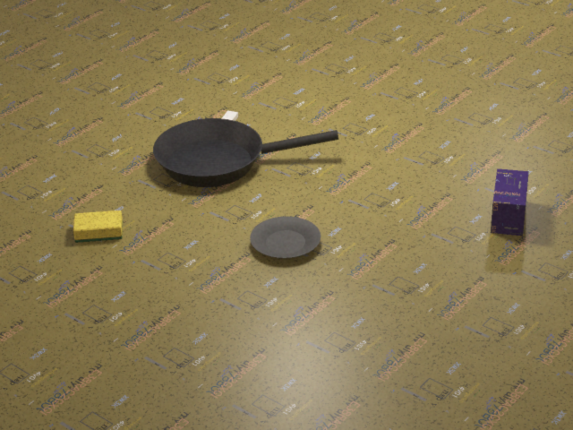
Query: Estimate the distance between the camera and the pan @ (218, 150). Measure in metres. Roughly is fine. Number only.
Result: 2.9
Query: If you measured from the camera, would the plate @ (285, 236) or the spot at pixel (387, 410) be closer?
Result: spot at pixel (387, 410)
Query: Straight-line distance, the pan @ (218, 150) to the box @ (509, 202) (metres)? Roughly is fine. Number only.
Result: 0.7
